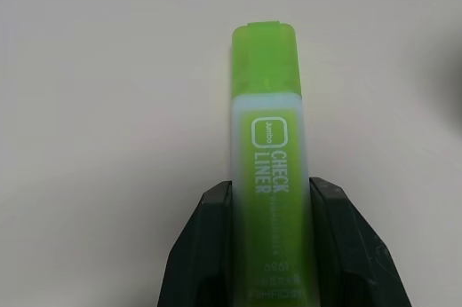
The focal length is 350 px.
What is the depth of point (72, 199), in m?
0.12
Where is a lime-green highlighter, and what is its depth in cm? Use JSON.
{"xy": [274, 264], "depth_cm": 10.2}
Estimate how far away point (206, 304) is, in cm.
7.6
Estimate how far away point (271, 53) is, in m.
0.13
